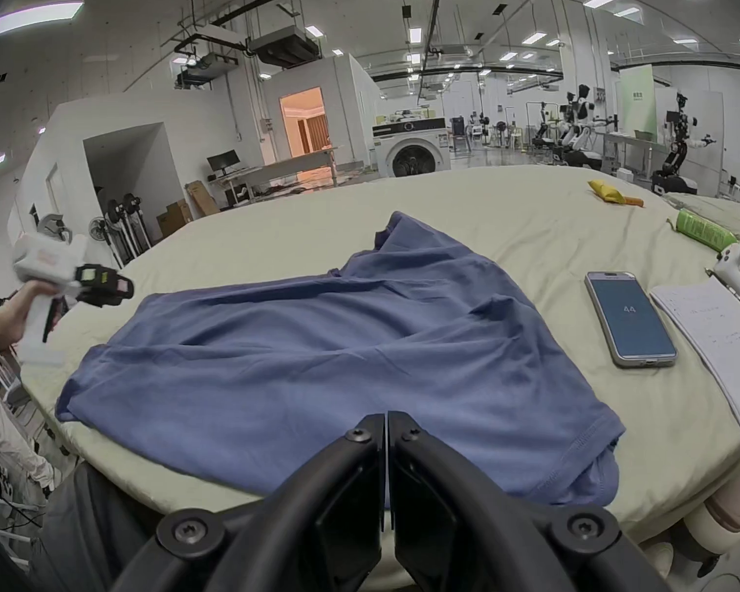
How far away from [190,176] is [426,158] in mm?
5195

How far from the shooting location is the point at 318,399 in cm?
20.2

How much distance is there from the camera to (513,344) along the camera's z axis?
201 millimetres

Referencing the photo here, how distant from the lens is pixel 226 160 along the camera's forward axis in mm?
5273

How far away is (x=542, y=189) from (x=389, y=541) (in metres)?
0.78

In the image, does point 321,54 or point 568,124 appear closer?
point 568,124

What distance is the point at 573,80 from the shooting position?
3.99m

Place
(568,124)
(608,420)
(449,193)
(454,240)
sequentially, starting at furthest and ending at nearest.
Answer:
(568,124) → (449,193) → (454,240) → (608,420)

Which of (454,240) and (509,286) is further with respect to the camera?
(454,240)

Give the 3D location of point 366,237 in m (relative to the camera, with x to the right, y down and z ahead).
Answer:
(-0.007, -0.109, 0.513)

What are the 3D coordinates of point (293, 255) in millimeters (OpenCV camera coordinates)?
(-147, -76, 514)

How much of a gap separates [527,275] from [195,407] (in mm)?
400

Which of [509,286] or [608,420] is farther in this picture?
[509,286]

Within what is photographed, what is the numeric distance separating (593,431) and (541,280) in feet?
0.70

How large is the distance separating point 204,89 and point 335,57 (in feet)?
10.94

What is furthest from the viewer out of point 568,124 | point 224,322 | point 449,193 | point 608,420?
point 568,124

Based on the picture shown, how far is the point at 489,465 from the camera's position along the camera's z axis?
138 mm

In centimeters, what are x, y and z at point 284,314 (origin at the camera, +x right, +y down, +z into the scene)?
(-10.7, 2.3, 33.5)

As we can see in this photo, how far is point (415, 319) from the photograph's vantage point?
0.876 ft

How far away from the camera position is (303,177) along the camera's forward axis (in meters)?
6.76

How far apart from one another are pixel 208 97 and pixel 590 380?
7.84m

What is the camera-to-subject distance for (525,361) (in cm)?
18.7

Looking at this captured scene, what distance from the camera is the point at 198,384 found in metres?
0.26
